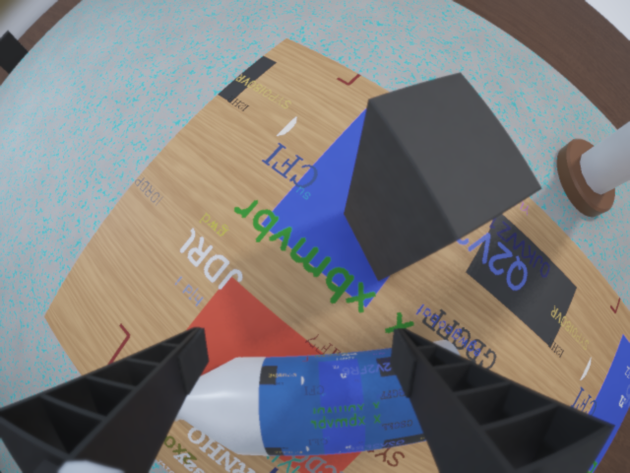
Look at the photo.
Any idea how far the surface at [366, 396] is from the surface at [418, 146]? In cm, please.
Approx. 12.9 centimetres.
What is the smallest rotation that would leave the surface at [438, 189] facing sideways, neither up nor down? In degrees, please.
Approx. 89 deg.
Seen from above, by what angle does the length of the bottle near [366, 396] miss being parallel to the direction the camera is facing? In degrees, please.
Approx. 89 deg.
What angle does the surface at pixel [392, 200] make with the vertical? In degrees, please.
Approx. 0 deg.
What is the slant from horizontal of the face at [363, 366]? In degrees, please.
Approx. 57 deg.
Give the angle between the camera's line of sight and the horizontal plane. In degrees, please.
Approx. 76 deg.
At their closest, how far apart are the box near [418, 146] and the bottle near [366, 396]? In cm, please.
Approx. 4.7 centimetres.
